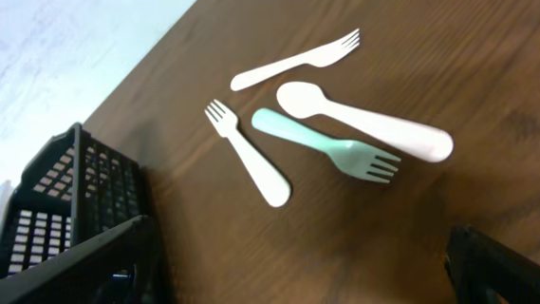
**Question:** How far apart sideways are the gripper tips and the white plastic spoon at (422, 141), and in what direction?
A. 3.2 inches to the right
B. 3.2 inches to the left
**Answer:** A.

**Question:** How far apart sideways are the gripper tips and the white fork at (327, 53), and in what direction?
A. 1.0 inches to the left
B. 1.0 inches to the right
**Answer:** B.

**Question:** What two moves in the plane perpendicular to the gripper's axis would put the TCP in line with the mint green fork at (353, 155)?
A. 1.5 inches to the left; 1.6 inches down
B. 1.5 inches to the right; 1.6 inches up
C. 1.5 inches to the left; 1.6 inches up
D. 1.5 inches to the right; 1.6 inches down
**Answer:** D.

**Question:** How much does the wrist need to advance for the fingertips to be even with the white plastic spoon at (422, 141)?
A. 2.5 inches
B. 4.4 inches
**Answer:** B.

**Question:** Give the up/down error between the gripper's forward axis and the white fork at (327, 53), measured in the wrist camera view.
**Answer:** 0.7 inches up.

